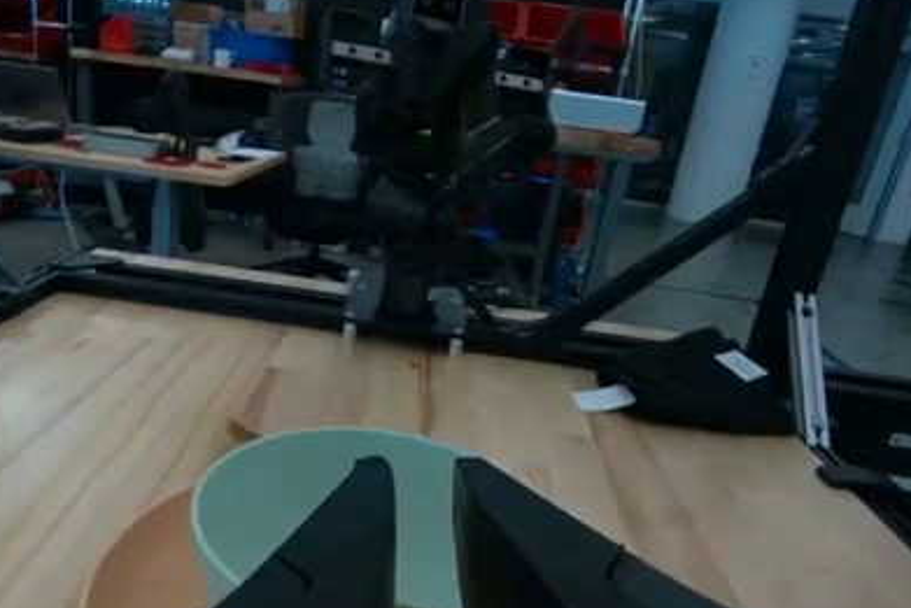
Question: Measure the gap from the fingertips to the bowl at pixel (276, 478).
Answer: approximately 25.9 centimeters

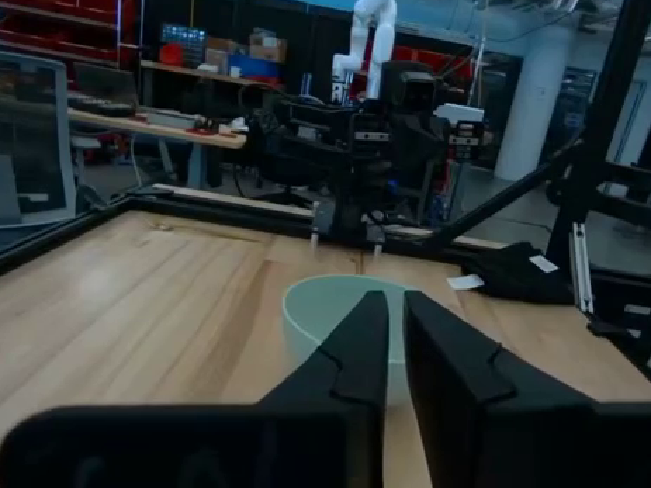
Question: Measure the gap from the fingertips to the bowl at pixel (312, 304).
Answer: approximately 28.6 centimeters

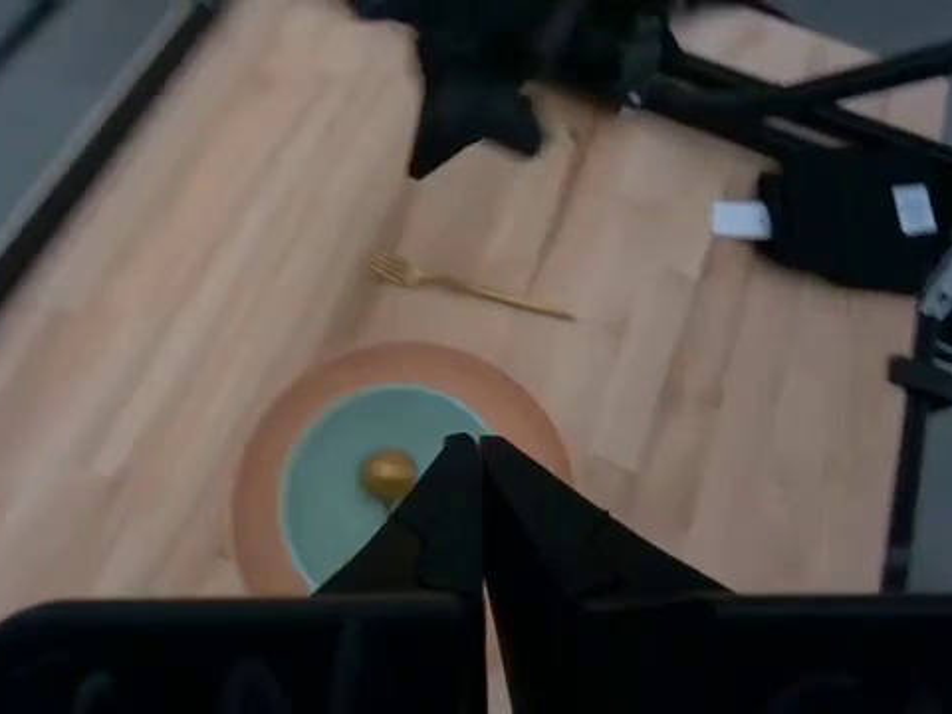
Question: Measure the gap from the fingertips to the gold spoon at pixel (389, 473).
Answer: approximately 35.4 centimeters

